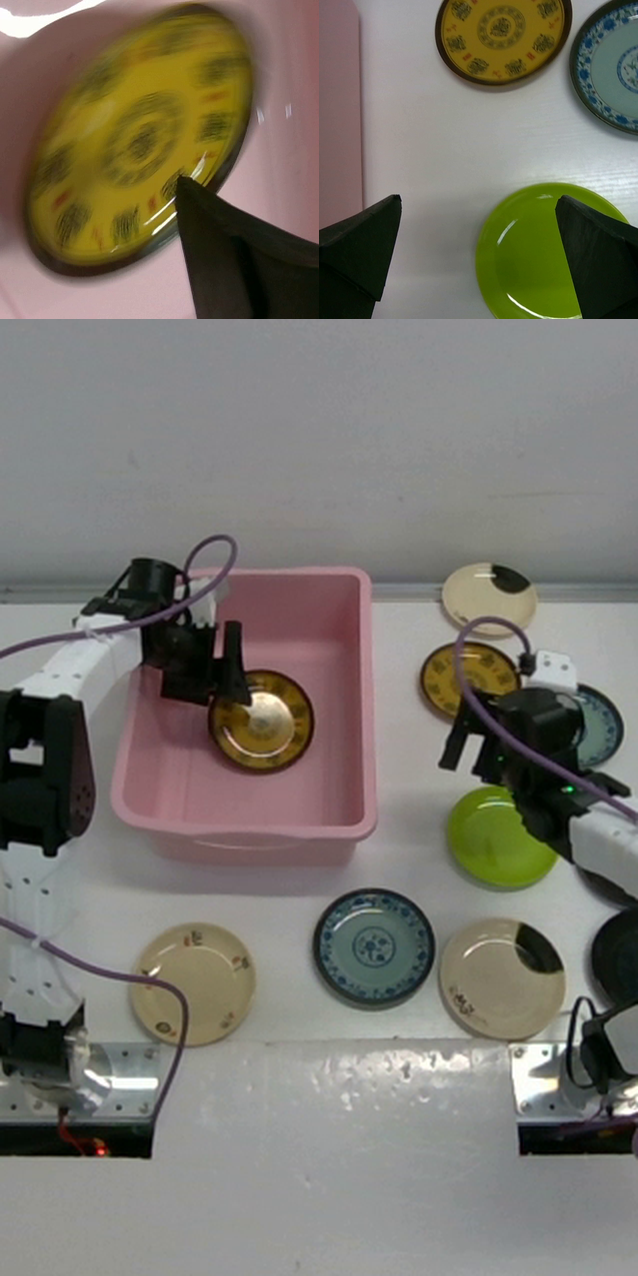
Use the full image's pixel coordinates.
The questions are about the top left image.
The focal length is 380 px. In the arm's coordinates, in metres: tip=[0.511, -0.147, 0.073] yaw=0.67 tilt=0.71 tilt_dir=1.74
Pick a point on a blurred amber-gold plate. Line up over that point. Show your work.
Blurred amber-gold plate: at (144, 137)
Spot straight below the gripper: (67, 164)
Offset right in the image ≈ 0.038 m
Offset up in the image ≈ 0.008 m
Image right, in the arm's axes = (cos(yaw), sin(yaw)) = (cos(0.67), sin(0.67)) = (0.784, 0.621)
Image up, in the arm's axes = (-sin(yaw), cos(yaw)) = (-0.621, 0.784)
Move = offset right * image right + offset up * image up = 0.038 * (0.784, 0.621) + 0.008 * (-0.621, 0.784) = (0.025, 0.030) m
New position = tip + move = (0.511, -0.147) + (0.025, 0.030) = (0.536, -0.117) m
Length of the move = sqrt(0.025^2 + 0.030^2) = 0.039 m
Already lined up (within 0.02 m)? 0.039 >= 0.02, so no
